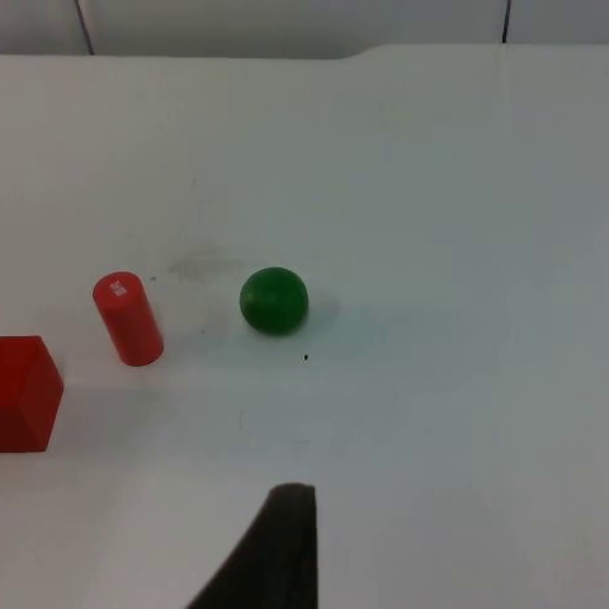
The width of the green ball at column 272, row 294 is 0.042 m.
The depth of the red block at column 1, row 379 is 0.425 m.
